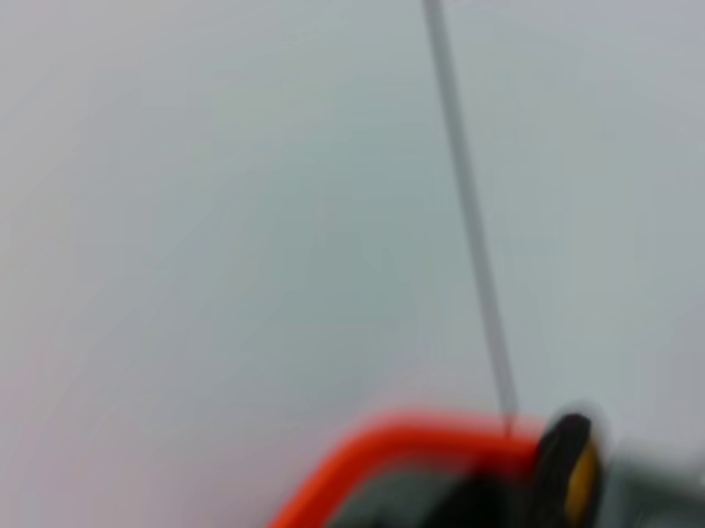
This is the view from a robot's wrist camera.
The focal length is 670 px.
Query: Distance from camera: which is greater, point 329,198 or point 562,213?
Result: point 562,213
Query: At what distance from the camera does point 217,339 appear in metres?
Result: 0.330
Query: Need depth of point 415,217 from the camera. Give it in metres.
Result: 0.372
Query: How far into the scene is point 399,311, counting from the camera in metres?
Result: 0.378
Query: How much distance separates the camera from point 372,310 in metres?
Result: 0.369
